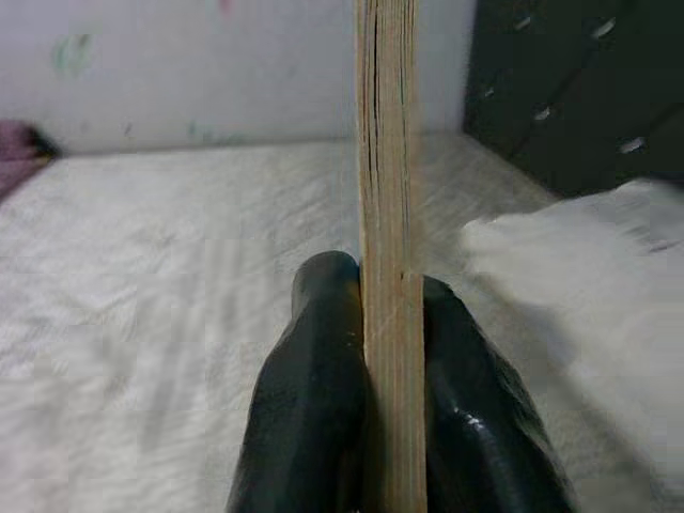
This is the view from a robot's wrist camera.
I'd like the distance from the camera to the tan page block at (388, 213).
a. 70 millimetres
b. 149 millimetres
a. 70 millimetres
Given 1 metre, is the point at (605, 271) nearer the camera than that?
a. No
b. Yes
b. Yes
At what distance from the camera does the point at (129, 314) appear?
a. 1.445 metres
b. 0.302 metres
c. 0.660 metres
c. 0.660 metres
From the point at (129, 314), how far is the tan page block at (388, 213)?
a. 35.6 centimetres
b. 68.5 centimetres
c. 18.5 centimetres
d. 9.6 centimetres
b. 68.5 centimetres
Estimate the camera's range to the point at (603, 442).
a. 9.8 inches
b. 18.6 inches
b. 18.6 inches
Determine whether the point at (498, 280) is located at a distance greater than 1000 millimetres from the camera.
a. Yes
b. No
b. No
